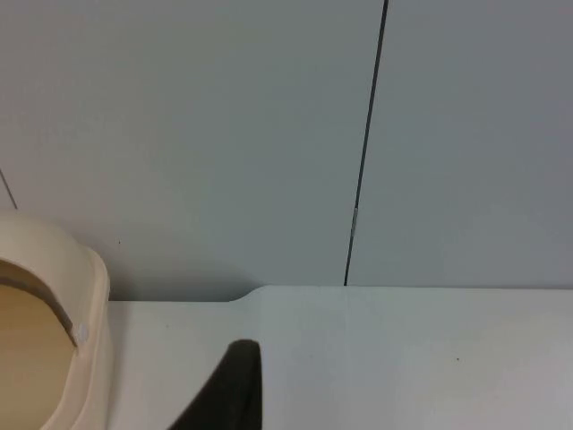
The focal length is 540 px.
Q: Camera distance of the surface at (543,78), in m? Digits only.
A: 0.506
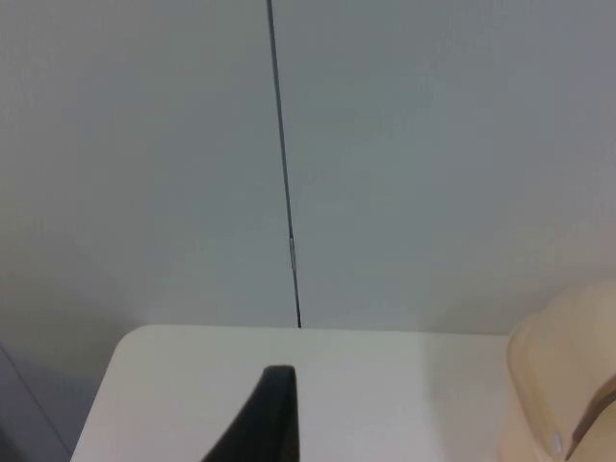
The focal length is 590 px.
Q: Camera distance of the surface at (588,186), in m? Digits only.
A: 0.557
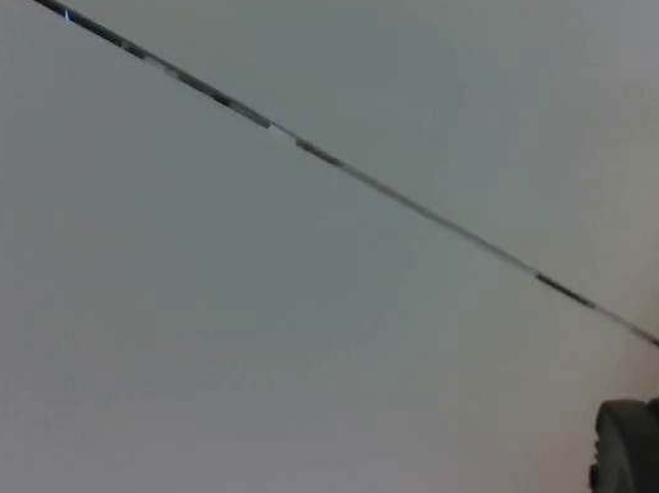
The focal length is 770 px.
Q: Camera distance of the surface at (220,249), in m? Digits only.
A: 0.289
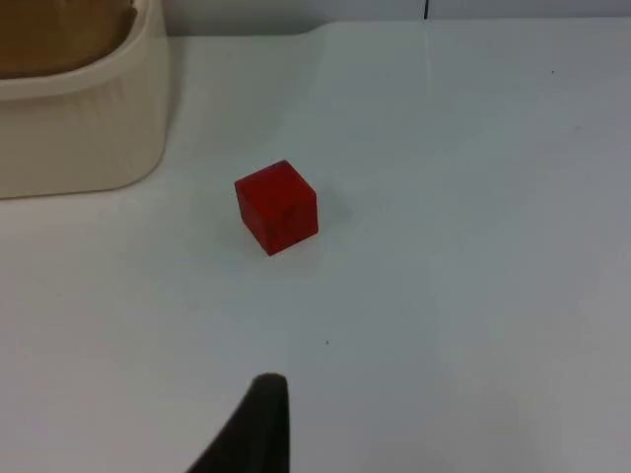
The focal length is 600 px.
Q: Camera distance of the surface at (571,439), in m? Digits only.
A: 0.366
